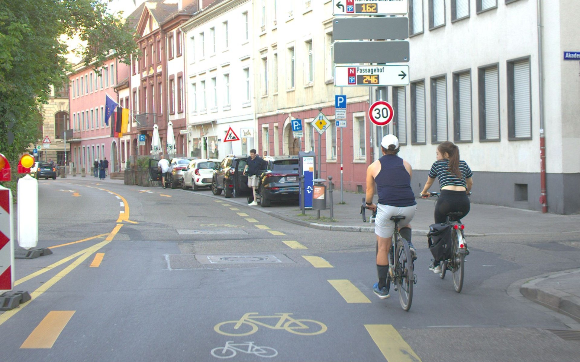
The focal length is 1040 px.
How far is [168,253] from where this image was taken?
16.3 m

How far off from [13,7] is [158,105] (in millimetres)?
46622

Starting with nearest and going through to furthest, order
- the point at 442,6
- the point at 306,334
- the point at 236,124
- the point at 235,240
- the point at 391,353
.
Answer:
the point at 391,353 < the point at 306,334 < the point at 235,240 < the point at 442,6 < the point at 236,124

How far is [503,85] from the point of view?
90.6ft

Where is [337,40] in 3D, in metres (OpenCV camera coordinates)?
(2.04, -5.60, 42.74)

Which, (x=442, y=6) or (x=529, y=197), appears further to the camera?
(x=442, y=6)

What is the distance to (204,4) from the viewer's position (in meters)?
69.5

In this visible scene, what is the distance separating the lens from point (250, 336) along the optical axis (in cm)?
896

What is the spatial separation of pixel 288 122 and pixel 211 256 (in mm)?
34522

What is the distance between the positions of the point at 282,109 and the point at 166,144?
52.7 ft

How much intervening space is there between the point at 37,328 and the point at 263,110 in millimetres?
46033

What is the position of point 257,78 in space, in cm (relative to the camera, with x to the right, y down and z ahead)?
(-168, -539, 5688)

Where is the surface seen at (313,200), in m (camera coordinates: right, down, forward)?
(0.74, 0.66, 29.96)

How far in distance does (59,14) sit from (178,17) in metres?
38.3

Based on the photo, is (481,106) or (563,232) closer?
(563,232)

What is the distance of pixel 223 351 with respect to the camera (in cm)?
825

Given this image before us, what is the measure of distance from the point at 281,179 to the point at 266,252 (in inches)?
634

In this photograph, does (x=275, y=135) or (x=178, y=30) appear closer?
(x=275, y=135)

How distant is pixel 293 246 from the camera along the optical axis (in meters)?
17.5

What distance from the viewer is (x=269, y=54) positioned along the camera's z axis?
54.0 metres

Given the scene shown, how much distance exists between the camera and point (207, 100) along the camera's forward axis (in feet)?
218

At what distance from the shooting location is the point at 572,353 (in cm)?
826

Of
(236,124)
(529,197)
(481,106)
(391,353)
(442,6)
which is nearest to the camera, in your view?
(391,353)
